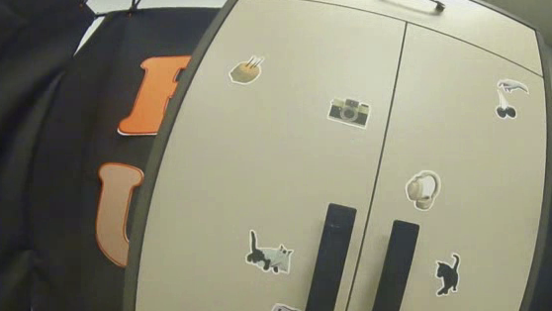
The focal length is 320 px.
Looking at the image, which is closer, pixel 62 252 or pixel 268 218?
pixel 268 218

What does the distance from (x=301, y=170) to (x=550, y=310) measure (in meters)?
1.04

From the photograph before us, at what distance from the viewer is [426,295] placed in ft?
1.04

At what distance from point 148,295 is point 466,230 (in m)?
0.42

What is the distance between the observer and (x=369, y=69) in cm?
41.0

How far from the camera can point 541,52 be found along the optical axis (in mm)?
424

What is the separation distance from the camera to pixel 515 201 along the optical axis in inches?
13.81

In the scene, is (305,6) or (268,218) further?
(305,6)

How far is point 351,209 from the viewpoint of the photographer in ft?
1.05

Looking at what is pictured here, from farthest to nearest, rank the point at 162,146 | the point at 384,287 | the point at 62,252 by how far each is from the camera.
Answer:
the point at 62,252, the point at 162,146, the point at 384,287

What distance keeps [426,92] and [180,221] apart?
1.220ft

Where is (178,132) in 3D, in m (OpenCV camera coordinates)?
(-0.123, -0.038, 0.391)

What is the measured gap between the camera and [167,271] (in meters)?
0.34

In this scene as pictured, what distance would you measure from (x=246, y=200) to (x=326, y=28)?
30.1 centimetres

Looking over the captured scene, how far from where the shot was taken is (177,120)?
0.40m

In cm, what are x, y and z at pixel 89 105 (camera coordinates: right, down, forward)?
(-65.4, -23.8, 96.8)

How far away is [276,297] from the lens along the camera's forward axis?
33.1 centimetres

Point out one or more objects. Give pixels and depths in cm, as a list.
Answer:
- cabinet (334,195): 36.0 cm
